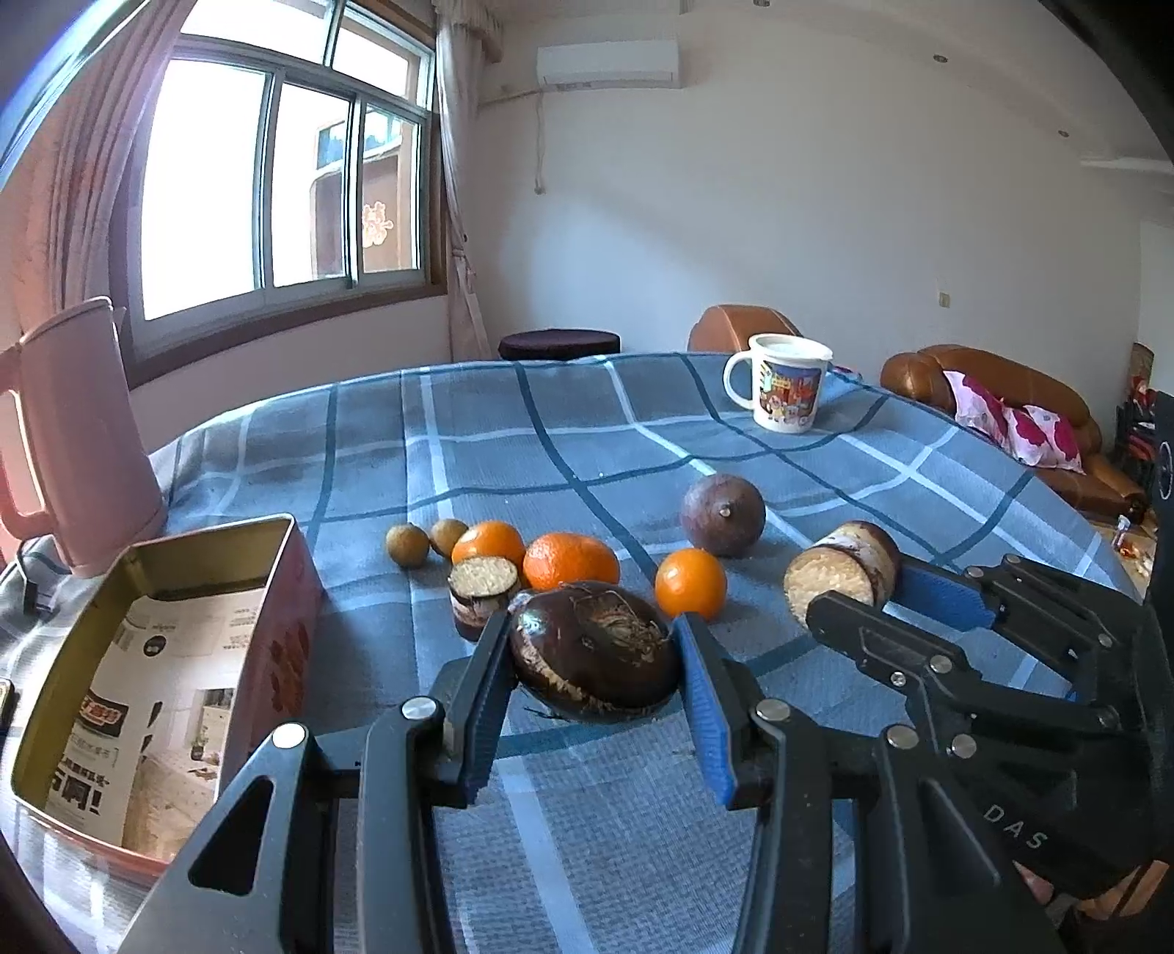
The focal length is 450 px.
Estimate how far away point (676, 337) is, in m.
2.417
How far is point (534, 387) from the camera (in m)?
0.463
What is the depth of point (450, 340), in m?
2.334
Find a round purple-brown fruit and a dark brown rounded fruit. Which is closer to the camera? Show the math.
Round purple-brown fruit: pixel (723, 514), depth ≈ 23.0 cm
Dark brown rounded fruit: pixel (593, 652), depth ≈ 9.4 cm
Compare the depths: 9.4 < 23.0
Closer to the camera: dark brown rounded fruit
